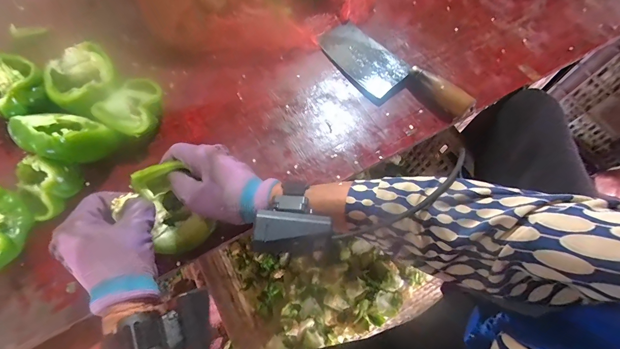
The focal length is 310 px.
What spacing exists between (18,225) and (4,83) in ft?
0.693

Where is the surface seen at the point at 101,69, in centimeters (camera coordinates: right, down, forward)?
(-28.7, -14.4, 42.0)

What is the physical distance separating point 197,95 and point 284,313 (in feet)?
1.343

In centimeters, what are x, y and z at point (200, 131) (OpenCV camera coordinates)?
(-15.1, -5.9, 42.1)

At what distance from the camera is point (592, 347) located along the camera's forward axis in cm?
21.5

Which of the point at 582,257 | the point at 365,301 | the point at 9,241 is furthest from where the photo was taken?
the point at 365,301

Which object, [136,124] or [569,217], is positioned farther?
[136,124]

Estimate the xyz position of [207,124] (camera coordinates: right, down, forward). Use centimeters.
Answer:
(-14.3, -7.0, 42.6)

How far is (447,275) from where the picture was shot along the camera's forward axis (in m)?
0.292

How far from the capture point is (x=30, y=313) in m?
0.317

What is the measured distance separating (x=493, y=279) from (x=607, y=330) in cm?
6.9

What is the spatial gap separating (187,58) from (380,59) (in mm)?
296

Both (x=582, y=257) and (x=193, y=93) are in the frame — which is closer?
(x=582, y=257)

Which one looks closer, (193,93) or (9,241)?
(9,241)

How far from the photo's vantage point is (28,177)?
0.363 metres

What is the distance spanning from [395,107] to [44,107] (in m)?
0.475

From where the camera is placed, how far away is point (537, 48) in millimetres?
464

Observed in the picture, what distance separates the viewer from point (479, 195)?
0.260m

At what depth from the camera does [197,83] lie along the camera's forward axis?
45.6 cm

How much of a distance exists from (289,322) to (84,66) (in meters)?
0.518

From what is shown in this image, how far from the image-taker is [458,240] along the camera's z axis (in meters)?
0.253

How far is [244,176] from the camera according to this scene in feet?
1.034

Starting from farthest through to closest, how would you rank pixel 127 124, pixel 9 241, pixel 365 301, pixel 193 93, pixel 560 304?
pixel 365 301
pixel 193 93
pixel 127 124
pixel 9 241
pixel 560 304
